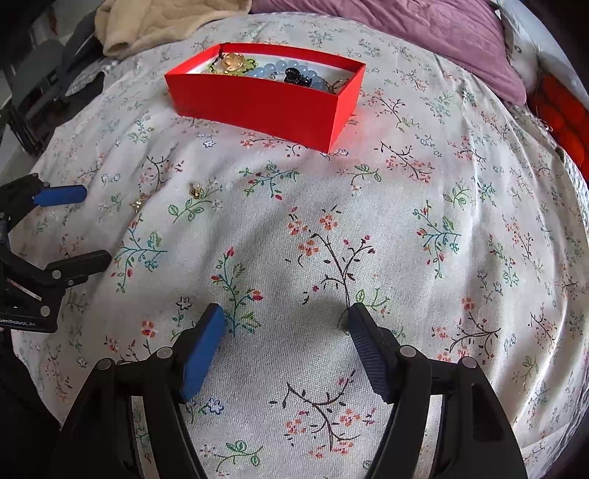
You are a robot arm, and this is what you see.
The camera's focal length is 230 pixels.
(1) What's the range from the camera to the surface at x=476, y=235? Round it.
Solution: Approx. 14 cm
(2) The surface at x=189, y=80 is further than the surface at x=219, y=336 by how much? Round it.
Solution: Approx. 5 cm
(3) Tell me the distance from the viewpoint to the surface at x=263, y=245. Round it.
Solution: Approx. 14 cm
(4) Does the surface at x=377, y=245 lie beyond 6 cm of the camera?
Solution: Yes
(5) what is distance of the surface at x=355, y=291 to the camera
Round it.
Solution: Approx. 13 cm
